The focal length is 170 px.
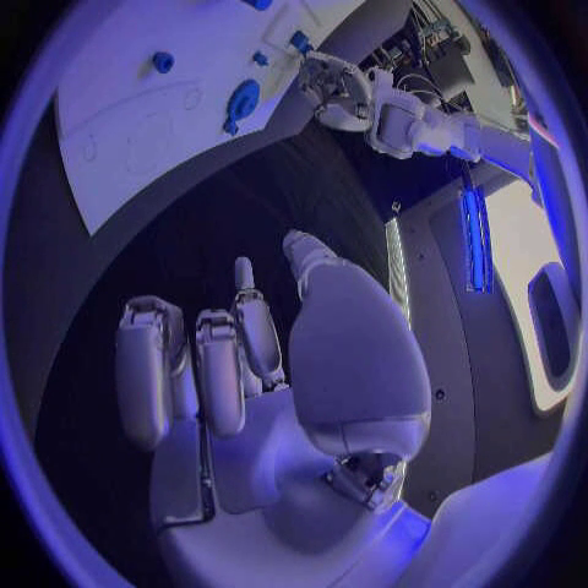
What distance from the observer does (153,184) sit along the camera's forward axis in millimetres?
173

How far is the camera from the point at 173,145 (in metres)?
0.149

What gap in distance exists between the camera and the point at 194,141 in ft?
0.588

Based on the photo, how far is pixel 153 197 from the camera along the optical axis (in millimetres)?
192

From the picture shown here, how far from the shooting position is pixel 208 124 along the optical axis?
0.175m

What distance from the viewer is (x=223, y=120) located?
0.195 m

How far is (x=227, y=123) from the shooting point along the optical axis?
200 millimetres
